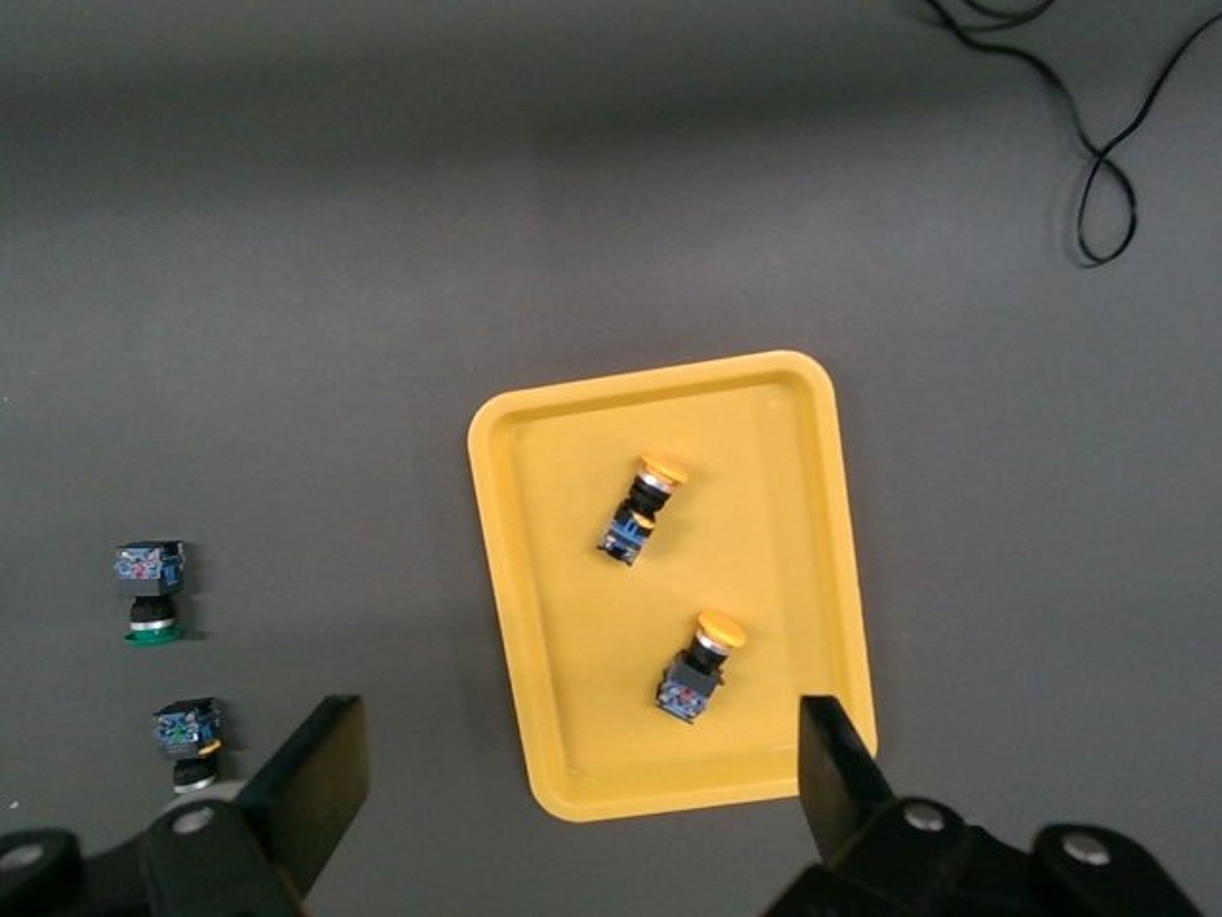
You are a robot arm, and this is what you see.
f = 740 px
object width the yellow tray ... 10.4 inches.
depth of the yellow tray ... 22.1 inches.
